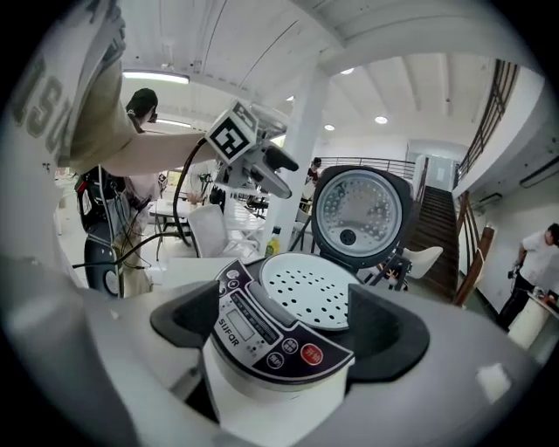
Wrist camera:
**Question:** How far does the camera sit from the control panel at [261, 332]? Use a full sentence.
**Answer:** The depth of the control panel at [261, 332] is 11.2 centimeters.

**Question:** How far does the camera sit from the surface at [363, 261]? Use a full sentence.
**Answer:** The depth of the surface at [363, 261] is 31.3 centimeters.

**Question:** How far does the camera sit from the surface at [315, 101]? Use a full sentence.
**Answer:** The depth of the surface at [315, 101] is 106.7 centimeters.

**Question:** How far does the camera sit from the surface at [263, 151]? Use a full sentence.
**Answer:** The depth of the surface at [263, 151] is 25.3 centimeters.

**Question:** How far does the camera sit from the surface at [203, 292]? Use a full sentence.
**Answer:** The depth of the surface at [203, 292] is 6.4 centimeters.

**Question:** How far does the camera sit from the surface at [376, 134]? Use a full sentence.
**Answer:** The depth of the surface at [376, 134] is 463.0 centimeters.

